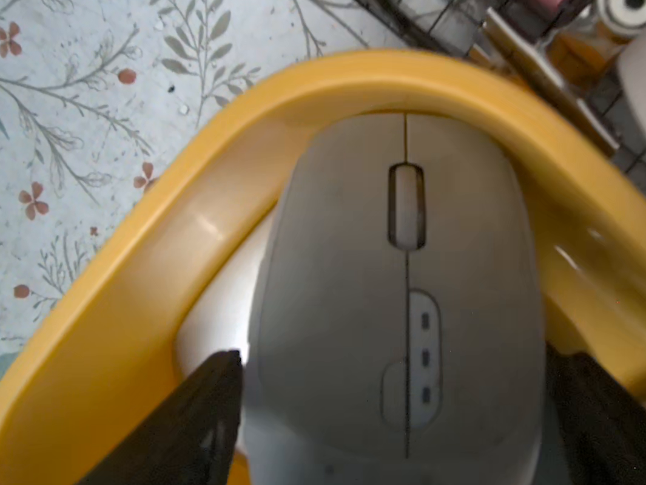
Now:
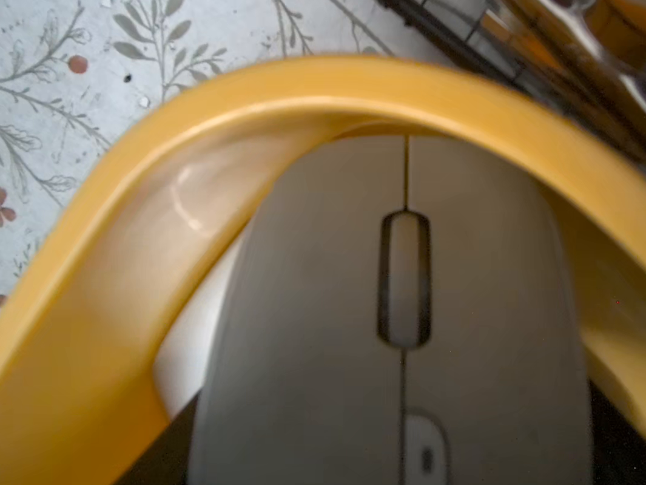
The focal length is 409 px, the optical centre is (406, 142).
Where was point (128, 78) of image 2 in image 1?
[172, 89]
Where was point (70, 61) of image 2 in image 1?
[120, 73]
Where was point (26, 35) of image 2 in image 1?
[82, 50]
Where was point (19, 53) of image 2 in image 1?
[73, 64]
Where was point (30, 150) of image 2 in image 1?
[71, 149]
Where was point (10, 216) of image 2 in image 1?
[43, 209]
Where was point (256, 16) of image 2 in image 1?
[288, 42]
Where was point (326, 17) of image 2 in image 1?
[345, 45]
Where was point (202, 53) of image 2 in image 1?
[239, 70]
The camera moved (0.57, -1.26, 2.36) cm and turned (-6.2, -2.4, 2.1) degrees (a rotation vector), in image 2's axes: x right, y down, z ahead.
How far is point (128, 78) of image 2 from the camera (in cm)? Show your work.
Same point in image 1: (172, 89)
Lens distortion: small
Without the rotation = (172, 89) rotated by (6.2, 2.4, -2.1) degrees = (188, 53)
Shift in x = 188 - 128 = 60 px
Pixels from centre = 188 - 406 = -218 px
Depth = (focal length * move right - pixels from centre * move ahead) / shift = (409 * 0.57 - (-218) * 2.36) / 60 = (233.13 - (-514.48)) / 60 = 747.61 / 60 = 12.5 cm
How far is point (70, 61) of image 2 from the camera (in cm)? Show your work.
Same point in image 1: (120, 73)
Lens distortion: small
Without the rotation = (120, 73) rotated by (6.2, 2.4, -2.1) degrees = (136, 39)
Shift in x = 136 - 70 = 66 px
Pixels from centre = 136 - 406 = -270 px
Depth = (focal length * move right - pixels from centre * move ahead) / shift = (409 * 0.57 - (-270) * 2.36) / 66 = (233.13 - (-637.2)) / 66 = 870.33 / 66 = 13.2 cm
